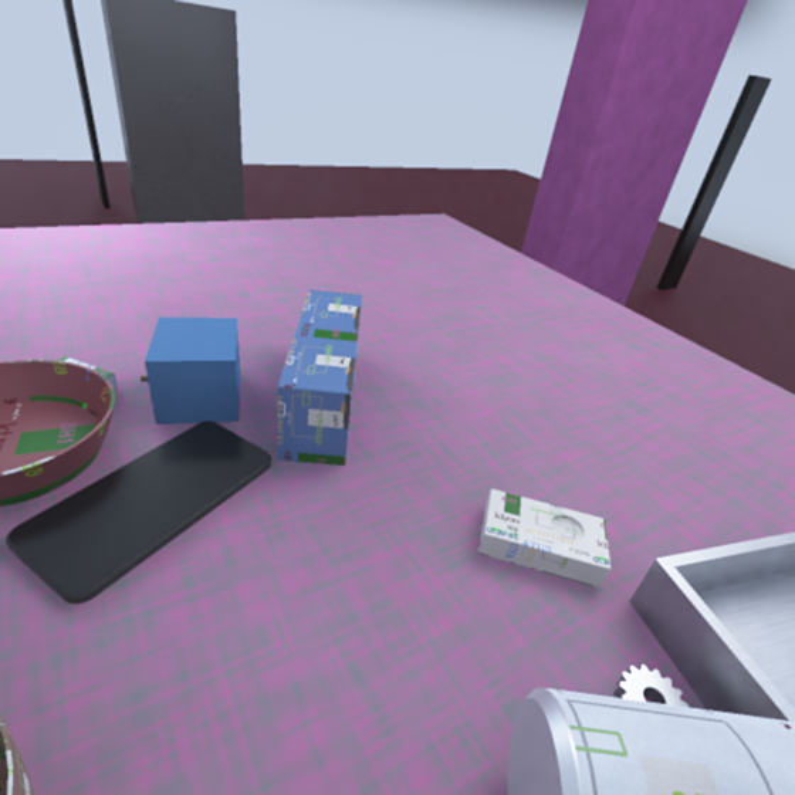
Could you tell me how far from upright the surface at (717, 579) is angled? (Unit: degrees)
1°
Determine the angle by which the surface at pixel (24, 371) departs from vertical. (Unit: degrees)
18°
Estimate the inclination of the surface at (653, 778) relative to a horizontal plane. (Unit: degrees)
4°
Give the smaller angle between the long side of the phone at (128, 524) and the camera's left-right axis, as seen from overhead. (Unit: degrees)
58°
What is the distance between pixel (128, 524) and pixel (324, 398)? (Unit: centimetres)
13.8 centimetres
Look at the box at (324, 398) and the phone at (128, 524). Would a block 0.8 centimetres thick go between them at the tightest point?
no
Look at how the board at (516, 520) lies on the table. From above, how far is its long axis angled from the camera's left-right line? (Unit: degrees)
14°
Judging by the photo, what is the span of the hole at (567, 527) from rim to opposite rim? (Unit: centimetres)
2.1 centimetres
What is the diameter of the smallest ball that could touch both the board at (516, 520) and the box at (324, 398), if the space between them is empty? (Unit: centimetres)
10.5 centimetres
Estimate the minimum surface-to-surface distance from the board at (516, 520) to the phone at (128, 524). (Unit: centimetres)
15.3 centimetres
